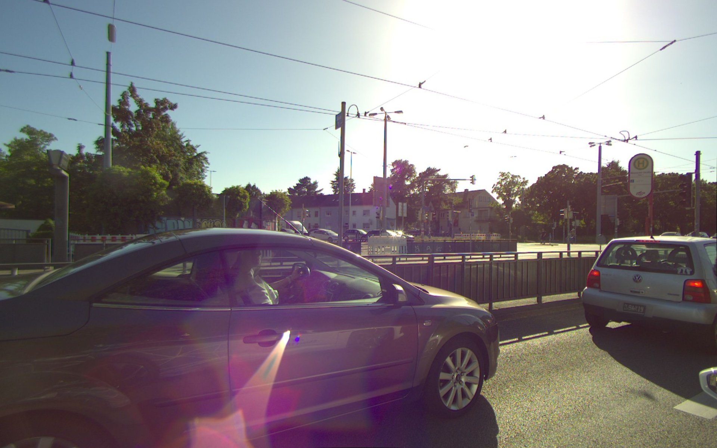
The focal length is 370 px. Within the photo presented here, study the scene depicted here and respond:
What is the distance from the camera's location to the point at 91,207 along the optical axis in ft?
63.4

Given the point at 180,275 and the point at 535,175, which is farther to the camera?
the point at 535,175

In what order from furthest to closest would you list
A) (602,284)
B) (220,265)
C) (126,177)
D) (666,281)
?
(126,177), (602,284), (666,281), (220,265)

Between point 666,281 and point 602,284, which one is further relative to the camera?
point 602,284

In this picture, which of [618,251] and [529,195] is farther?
[529,195]

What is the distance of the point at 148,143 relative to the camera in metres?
24.9

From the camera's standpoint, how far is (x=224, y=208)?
79.6 feet

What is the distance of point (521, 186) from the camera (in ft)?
219

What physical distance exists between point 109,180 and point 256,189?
1848 cm

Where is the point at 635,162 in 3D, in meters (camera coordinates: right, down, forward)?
(7.56, -1.71, 10.16)

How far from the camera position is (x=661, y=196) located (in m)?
70.1

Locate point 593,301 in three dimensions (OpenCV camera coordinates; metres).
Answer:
(3.48, 1.07, 5.50)

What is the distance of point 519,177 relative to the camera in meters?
73.6

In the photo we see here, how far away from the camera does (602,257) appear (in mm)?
5785

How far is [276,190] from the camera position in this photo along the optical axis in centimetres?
3007

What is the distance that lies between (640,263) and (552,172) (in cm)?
6943

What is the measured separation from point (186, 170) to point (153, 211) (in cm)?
2731

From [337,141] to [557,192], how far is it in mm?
70777

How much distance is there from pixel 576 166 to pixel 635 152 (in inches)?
3083

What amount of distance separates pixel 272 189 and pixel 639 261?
2793cm

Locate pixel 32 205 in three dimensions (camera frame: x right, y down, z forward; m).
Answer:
(-31.64, -2.00, 35.34)

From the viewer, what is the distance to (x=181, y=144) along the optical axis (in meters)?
46.1

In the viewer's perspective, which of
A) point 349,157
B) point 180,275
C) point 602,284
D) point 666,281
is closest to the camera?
point 180,275
